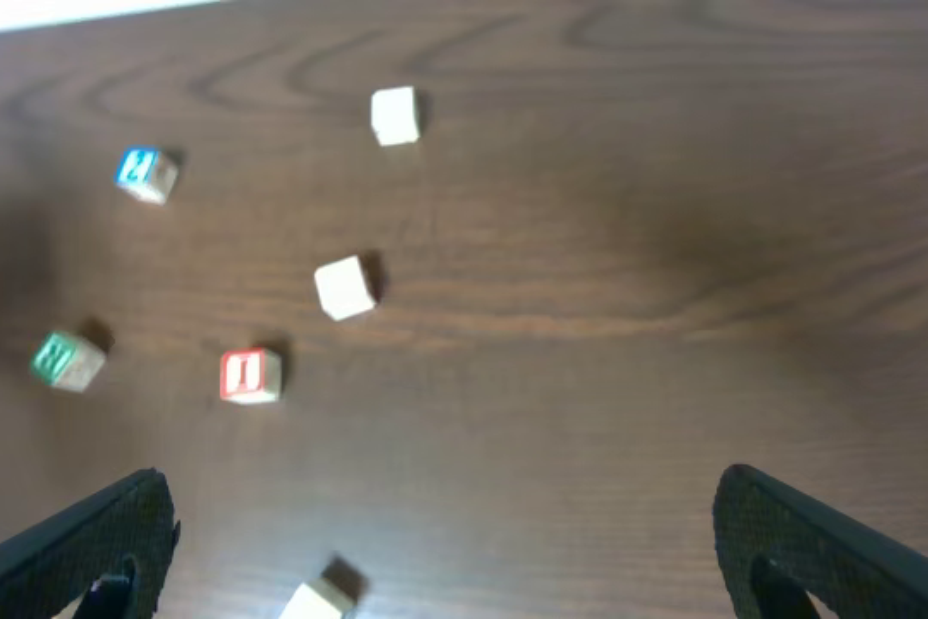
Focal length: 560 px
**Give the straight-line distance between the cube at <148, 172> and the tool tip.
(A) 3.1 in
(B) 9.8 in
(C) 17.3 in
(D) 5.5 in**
C

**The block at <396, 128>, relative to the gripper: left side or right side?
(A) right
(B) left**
B

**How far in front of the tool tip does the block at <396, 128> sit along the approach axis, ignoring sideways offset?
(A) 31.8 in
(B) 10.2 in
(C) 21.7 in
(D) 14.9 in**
D

